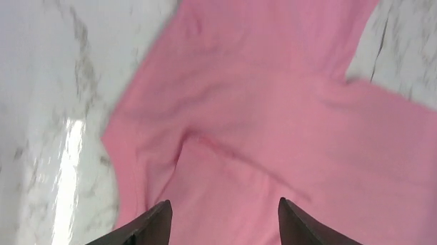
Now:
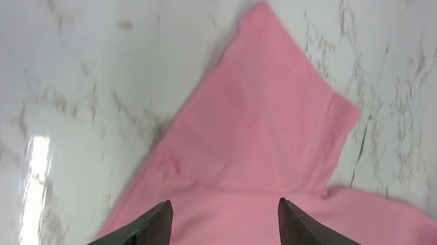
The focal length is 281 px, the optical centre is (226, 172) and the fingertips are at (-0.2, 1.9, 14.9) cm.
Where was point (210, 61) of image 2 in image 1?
out of view
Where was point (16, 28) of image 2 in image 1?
out of view
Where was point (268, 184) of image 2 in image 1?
[286, 60]
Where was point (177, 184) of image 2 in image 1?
[198, 45]
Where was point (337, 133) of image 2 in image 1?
[355, 18]
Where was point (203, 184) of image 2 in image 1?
[223, 50]
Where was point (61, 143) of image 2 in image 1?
out of view
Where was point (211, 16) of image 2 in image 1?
out of view
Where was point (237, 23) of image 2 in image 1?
out of view
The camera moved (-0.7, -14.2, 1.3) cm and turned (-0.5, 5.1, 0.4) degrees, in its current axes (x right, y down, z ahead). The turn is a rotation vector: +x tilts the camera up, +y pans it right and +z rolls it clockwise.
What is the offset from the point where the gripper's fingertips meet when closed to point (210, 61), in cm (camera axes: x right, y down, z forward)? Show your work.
In image 1: out of view, so can't triangulate
Depth ≈ 25.3 cm
Right of the camera = (x - centre x) × depth / focal length = (210 - 226) × 25.3 / 281 = -1.4 cm
Down from the camera = (y - centre y) × depth / focal length = (61 - 172) × 25.3 / 281 = -10.0 cm
From the fingertips = (right, down, depth) - fingertips = (-1.4, -10.0, 25.3) - (-0.2, 1.9, 14.9) = (-1.2, -11.9, 10.4) cm
If I closed now, would that point be between the fingertips? no
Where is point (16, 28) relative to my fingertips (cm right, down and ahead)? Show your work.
In image 1: out of view, so can't triangulate
Depth ≈ 19.3 cm
Right of the camera ≈ -14.7 cm
Down from the camera ≈ -10.1 cm
From the fingertips = (right, down, depth) - fingertips = (-14.7, -10.1, 19.3) - (-0.2, 1.9, 14.9) = (-14.5, -12.0, 4.4) cm
If I closed now, would that point be between the fingertips? no
